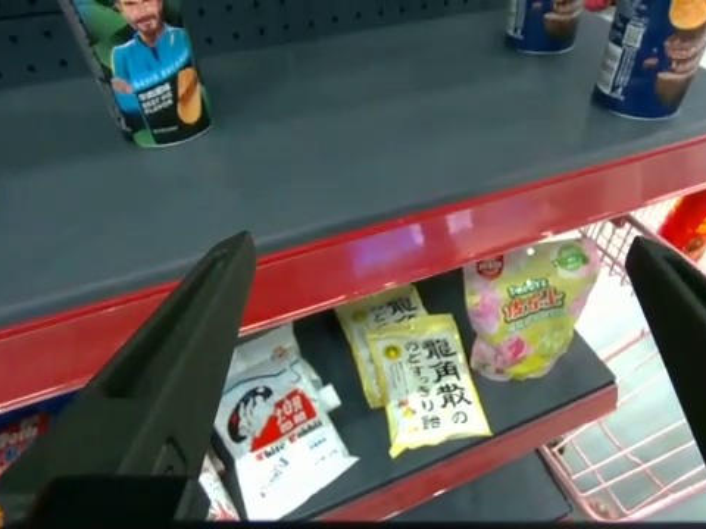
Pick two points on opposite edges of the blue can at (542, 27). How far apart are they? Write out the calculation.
Physical size ≈ 6.2 cm
Endpoints: (508, 27), (577, 27)
Size in the image = 577 - 508 = 69 px
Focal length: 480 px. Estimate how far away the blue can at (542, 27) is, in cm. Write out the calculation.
Depth = focal length × physical size / size in the image = 480 × 6.2 / 69 = 43.1 cm
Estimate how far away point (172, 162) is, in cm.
32.5
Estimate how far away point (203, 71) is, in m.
0.433
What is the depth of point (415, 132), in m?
0.343
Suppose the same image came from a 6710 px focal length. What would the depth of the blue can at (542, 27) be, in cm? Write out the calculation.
Depth = focal length × physical size / size in the image = 6710 × 6.2 / 69 = 602.9 cm
